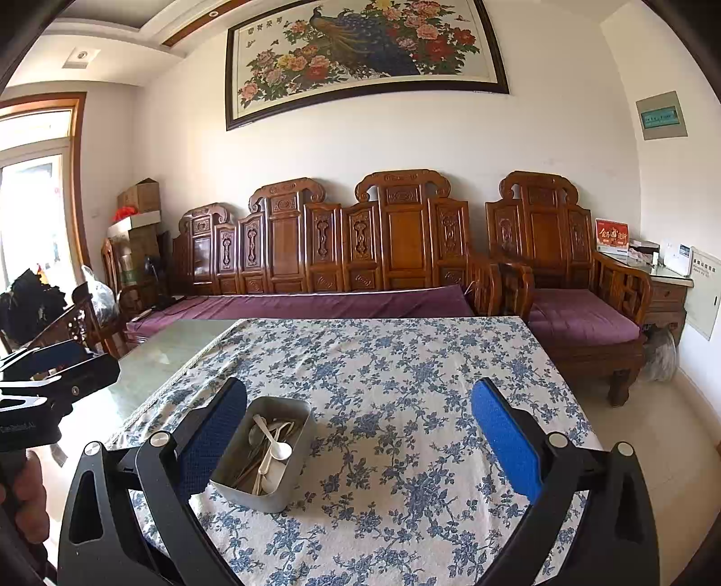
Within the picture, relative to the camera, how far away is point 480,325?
0.780 meters

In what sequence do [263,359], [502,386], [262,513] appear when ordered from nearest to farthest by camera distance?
[262,513] < [502,386] < [263,359]

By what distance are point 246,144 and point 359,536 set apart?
1.986 m

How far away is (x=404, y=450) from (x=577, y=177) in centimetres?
174.9

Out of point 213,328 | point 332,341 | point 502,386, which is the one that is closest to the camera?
point 502,386

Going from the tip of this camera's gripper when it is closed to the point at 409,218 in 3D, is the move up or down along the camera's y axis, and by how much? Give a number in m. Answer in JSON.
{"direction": "up", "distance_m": 0.496}

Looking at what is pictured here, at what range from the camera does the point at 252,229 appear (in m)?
1.648

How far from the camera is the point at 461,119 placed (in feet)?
4.021

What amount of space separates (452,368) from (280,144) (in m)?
1.605

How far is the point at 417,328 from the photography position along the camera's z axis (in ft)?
2.643

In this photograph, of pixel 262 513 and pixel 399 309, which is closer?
pixel 262 513

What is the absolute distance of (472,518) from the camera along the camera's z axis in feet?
0.868

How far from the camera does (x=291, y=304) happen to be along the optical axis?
1431mm

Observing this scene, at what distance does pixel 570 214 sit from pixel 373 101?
1.306 meters

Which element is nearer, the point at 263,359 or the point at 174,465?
the point at 174,465

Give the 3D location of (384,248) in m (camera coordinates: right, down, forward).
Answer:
(0.137, -0.302, 1.478)

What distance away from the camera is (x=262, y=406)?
480mm

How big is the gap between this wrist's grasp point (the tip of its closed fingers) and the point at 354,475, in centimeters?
32.5

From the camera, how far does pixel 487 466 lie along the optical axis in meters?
0.341

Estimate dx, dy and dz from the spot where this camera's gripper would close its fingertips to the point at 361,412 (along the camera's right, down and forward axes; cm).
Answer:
(0.3, 16.9, 37.5)

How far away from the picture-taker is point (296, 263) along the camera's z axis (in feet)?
5.258

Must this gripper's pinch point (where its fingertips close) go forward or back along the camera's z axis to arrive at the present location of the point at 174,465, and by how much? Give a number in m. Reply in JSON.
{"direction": "back", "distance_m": 0.076}

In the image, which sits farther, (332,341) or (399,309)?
(399,309)

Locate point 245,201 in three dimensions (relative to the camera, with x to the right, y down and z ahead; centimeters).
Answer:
(-75.7, -68.9, 165.5)

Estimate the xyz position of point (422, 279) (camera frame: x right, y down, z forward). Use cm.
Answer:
(34.1, -13.2, 145.2)

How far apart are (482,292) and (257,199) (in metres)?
1.406

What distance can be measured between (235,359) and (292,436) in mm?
358
